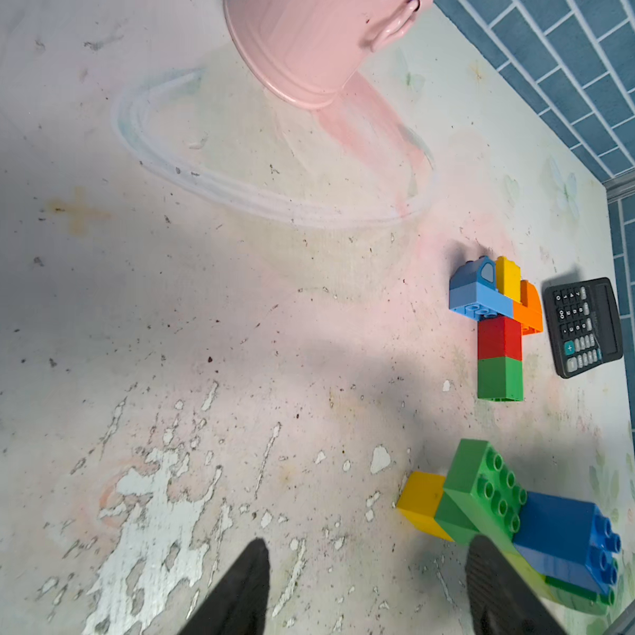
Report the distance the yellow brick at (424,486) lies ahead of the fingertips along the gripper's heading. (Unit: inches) Estimated 5.4in.
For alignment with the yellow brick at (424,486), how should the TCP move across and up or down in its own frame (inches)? The gripper should go 1.7in to the right and 5.2in down.
